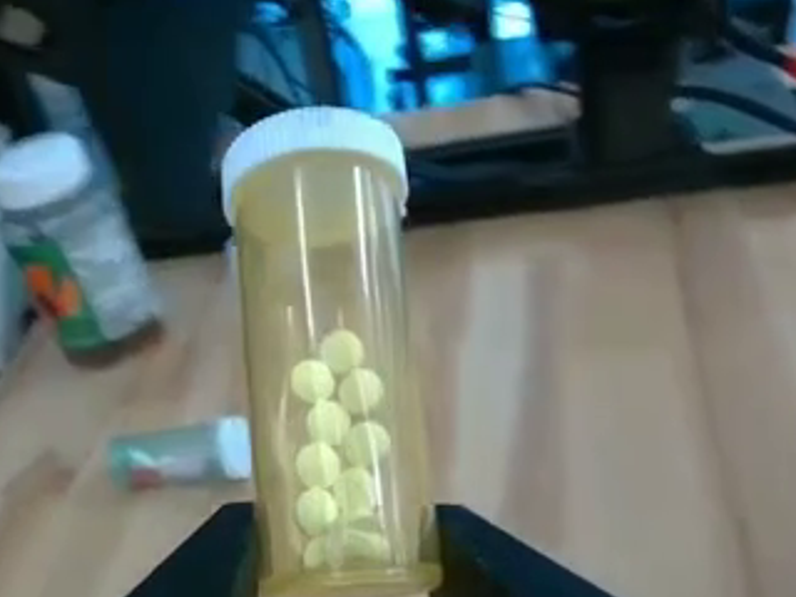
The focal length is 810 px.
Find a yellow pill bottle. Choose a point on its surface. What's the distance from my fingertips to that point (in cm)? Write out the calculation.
Where the fingertips would meet: at (364, 543), depth: about 10.9 cm
Yellow pill bottle: at (317, 165), depth: about 10.3 cm
Forward = object depth - fingertip depth = 10.3 - 10.9 = -0.6 cm
Right of the fingertips: about -0.7 cm
Down from the fingertips: about -4.9 cm
Total distance = sqrt(forward^2 + right^2 + down^2) = sqrt((-0.6)^2 + (-0.7)^2 + (-4.9)^2) = 5.0 cm
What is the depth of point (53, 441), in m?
0.410
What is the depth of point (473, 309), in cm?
40.3
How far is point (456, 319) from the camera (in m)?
0.399
